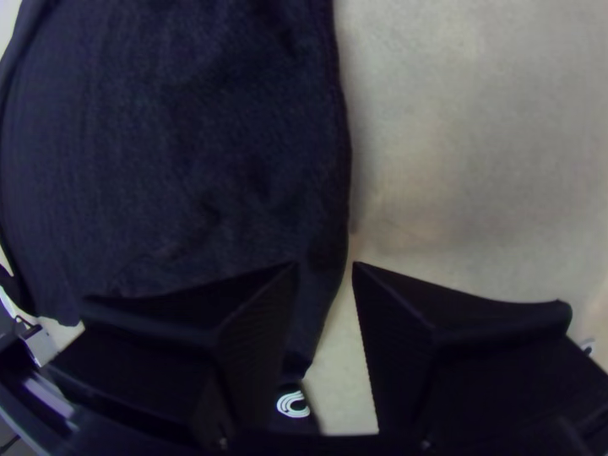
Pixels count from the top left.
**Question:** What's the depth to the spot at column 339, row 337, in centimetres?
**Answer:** 14.5 cm

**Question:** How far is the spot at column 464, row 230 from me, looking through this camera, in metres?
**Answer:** 0.110 m

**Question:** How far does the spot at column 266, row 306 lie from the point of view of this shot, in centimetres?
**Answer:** 7.1 cm

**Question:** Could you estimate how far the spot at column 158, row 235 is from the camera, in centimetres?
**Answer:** 15.3 cm

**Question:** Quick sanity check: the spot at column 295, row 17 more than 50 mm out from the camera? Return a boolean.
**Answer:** true

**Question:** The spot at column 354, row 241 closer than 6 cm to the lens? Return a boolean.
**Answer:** false

